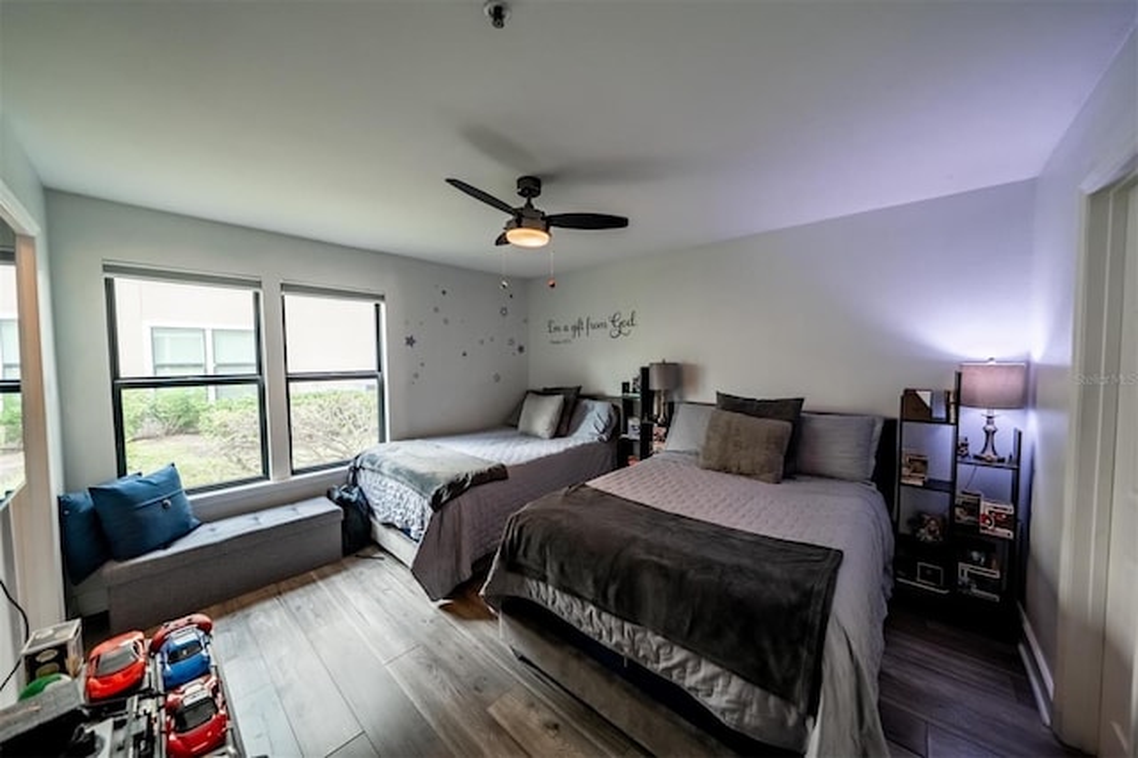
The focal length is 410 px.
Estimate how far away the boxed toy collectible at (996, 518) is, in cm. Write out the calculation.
Endpoints: (997, 501), (997, 537)
Physical size ≈ 18.5 cm
Size in the image = 537 - 501 = 36 px
Depth = focal length × physical size / size in the image = 410 × 18.5 / 36 = 210.7 cm
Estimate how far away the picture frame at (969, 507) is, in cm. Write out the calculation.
Endpoints: (968, 490), (968, 525)
Physical size ≈ 18.7 cm
Size in the image = 525 - 490 = 35 px
Depth = focal length × physical size / size in the image = 410 × 18.7 / 35 = 219.1 cm
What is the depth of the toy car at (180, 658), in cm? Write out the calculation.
Endpoints: (184, 628), (184, 685)
Physical size ≈ 18.5 cm
Size in the image = 685 - 628 = 57 px
Depth = focal length × physical size / size in the image = 410 × 18.5 / 57 = 133.1 cm
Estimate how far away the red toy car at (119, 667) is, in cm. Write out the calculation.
Endpoints: (142, 632), (87, 703)
Physical size ≈ 26.6 cm
Size in the image = √((142 - 87)² + (703 - 632)²) = 90 px
Depth = focal length × physical size / size in the image = 410 × 26.6 / 90 = 121.2 cm
